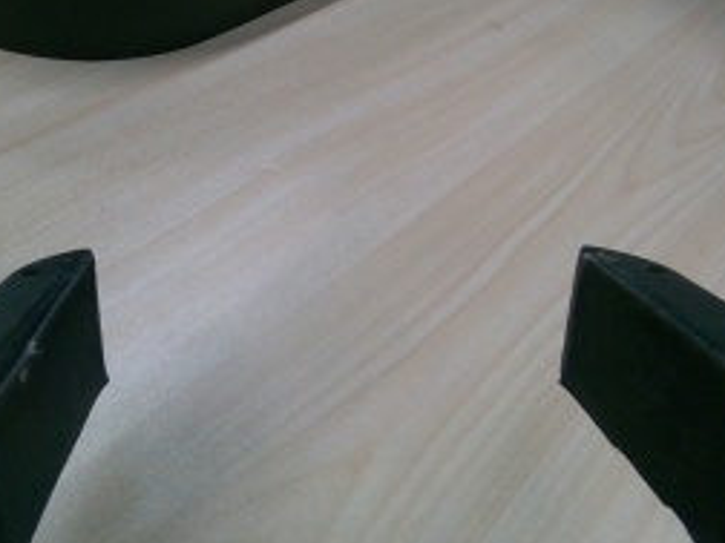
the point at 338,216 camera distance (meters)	0.180
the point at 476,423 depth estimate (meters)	0.162
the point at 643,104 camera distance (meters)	0.255
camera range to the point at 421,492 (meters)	0.149
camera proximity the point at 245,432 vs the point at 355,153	point at 245,432
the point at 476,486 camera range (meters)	0.154
